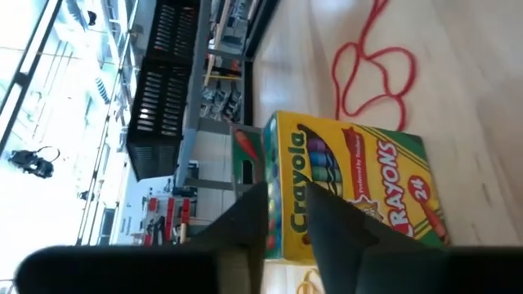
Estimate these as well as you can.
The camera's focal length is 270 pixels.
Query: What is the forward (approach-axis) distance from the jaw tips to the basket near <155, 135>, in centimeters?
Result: 17 centimeters or so.
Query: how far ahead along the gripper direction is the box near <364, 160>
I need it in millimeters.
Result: Roughly 35 millimeters.
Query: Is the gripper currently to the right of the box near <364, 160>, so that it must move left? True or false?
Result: false
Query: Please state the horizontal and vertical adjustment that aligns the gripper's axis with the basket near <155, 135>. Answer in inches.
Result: Go 5 inches left and 1 inch down.
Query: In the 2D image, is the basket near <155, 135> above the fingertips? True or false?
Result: True.
